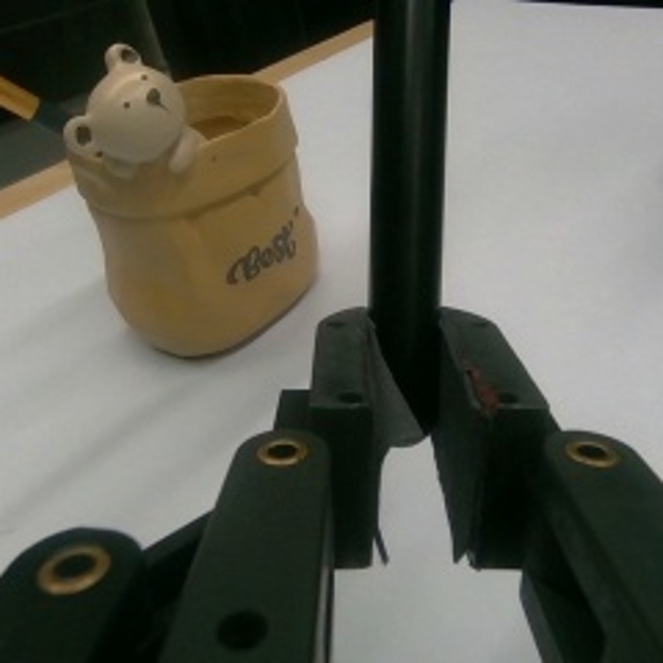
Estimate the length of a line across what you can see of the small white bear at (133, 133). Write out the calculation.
True span ~ 3.1 cm
Edge pixels: (112, 173), (165, 78)
Span in pixels = sqrt((165 - 112)**2 + (173 - 78)**2) = 109 px
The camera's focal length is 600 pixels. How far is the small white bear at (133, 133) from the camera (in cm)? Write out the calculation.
Distance = focal length * true span / span in pixels = 600 * 3.1 / 109 = 17.1 cm
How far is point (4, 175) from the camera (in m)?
1.532
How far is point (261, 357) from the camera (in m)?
0.223
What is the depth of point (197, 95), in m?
0.233
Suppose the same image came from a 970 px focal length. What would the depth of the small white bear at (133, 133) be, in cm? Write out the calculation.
Distance = focal length * true span / span in pixels = 970 * 3.1 / 109 = 27.6 cm
